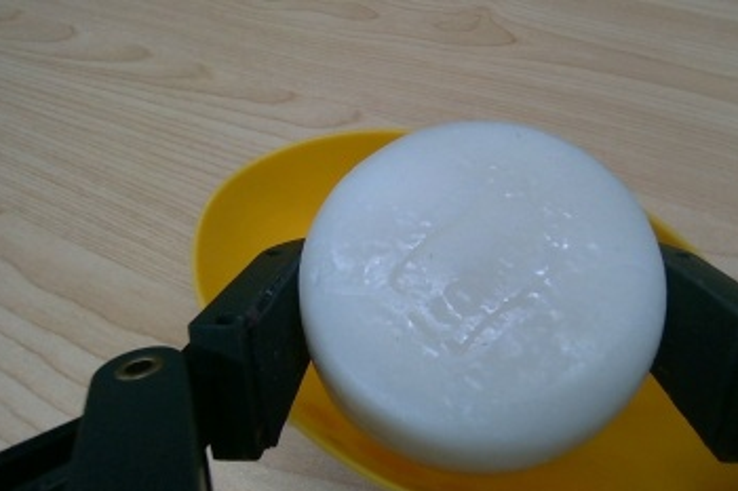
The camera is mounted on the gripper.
The round white soap bar has a width of 6 cm.
Depth comparison of the yellow dish and the round white soap bar: the farther is the yellow dish.
The real-world distance between the round white soap bar seen at (481, 268) and the yellow dish seen at (243, 215) is approximately 7 cm.
